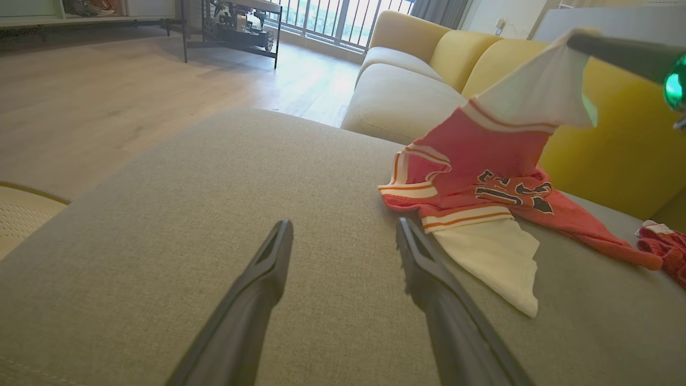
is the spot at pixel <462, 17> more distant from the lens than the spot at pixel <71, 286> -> yep
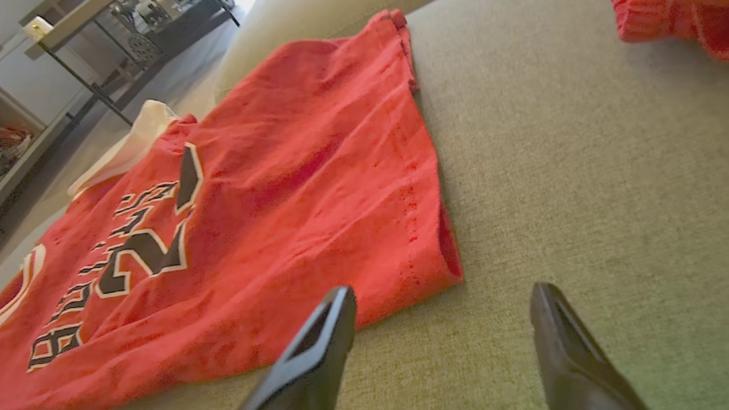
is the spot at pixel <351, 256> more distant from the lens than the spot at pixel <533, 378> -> yep
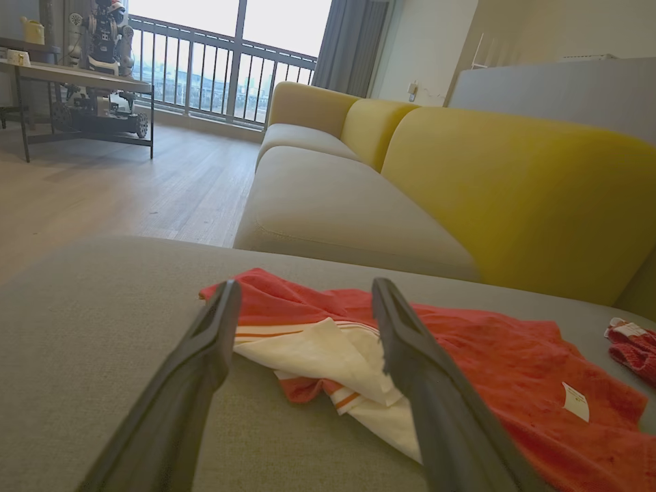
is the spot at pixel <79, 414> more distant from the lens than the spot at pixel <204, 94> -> nope
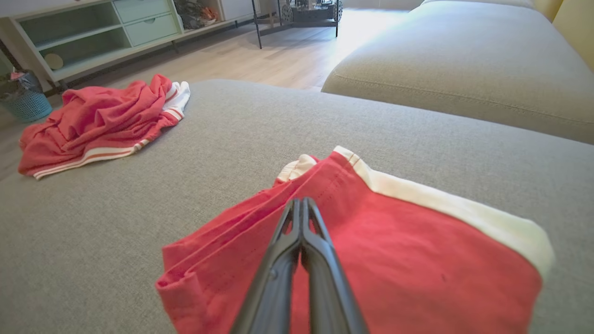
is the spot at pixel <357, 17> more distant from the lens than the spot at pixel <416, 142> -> yep
